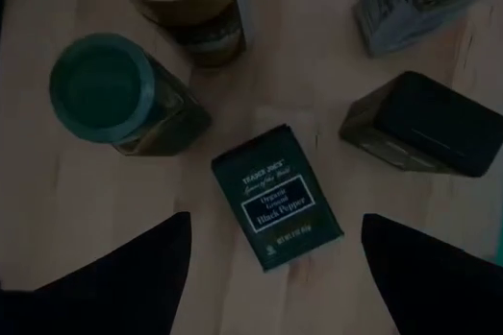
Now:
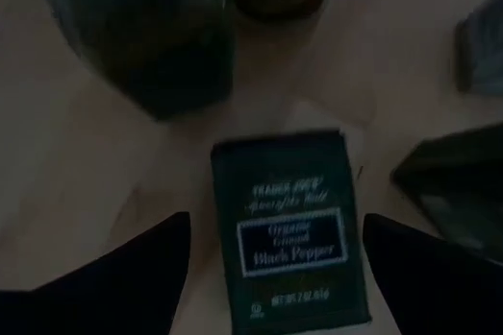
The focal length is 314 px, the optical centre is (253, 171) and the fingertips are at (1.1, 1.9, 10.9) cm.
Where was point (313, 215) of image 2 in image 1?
[285, 183]
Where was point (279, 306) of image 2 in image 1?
[283, 243]
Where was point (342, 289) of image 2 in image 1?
[318, 221]
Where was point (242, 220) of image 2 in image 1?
[243, 201]
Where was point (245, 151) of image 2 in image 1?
[230, 159]
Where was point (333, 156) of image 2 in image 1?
[286, 143]
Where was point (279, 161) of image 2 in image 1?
[253, 158]
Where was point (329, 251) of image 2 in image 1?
[302, 202]
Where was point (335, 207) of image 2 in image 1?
[297, 175]
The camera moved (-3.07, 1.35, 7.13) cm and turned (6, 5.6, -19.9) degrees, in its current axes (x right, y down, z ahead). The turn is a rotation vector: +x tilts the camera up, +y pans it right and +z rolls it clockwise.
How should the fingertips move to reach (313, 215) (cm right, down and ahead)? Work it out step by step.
Match in image 1: (285, 183)
Lens distortion: small
Corrected for the turn = (285, 183) rotated by (-6, -5.6, 19.9) degrees = (243, 220)
Parallax in x = 243 − 313 = -70 px
Pixels from centre = 243 − 253 = -10 px
Depth = (focal length × move right − pixels from centre × move ahead) / parallax = (314 × (-3.07) − (-10) × 7.13) / (-70) = (-963.98 − (-71.3)) / (-70) = -892.68 / (-70) = 12.8 cm
Right of the camera = (x − centre x) × depth / focal length = (313 − 253) × 12.8 / 314 = 2.4 cm
Down from the camera = (y − centre y) × depth / focal length = (215 − 171) × 12.8 / 314 = 1.8 cm
Offset = (right, down, depth) − fingertips = (2.4, 1.8, 12.8) − (1.1, 1.9, 10.9) = (1.3, -0.1, 1.9) cm
Between the fingers? no
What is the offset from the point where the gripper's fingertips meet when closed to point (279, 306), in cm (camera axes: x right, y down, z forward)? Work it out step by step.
Match in image 1: (283, 243)
Lens distortion: small
Corrected for the turn = (283, 243) rotated by (-6, -5.6, 19.9) degrees = (220, 279)
Parallax in x = 220 − 279 = -59 px
Pixels from centre = 220 − 253 = -33 px
Depth = (focal length × move right − pixels from centre × move ahead) / parallax = (314 × (-3.07) − (-33) × 7.13) / (-59) = (-963.98 − (-235.29)) / (-59) = -728.69 / (-59) = 12.4 cm
Right of the camera = (x − centre x) × depth / focal length = (279 − 253) × 12.4 / 314 = 1.0 cm
Down from the camera = (y − centre y) × depth / focal length = (306 − 171) × 12.4 / 314 = 5.3 cm
Offset = (right, down, depth) − fingertips = (1.0, 5.3, 12.4) − (1.1, 1.9, 10.9) = (-0.1, 3.4, 1.5) cm
Between the fingers? no
